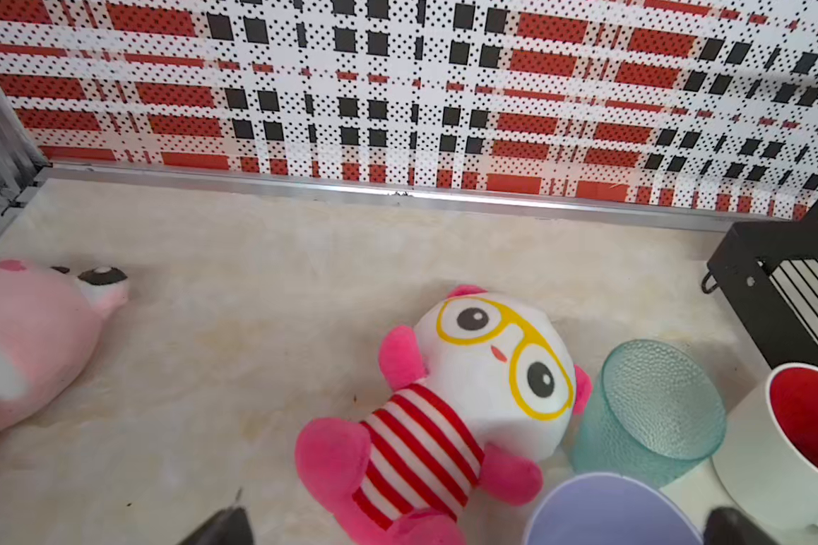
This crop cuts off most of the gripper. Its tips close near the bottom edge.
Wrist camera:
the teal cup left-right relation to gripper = right
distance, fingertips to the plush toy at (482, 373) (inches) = 8.1
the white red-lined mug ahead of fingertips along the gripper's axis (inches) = 6.3
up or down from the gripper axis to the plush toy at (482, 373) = down
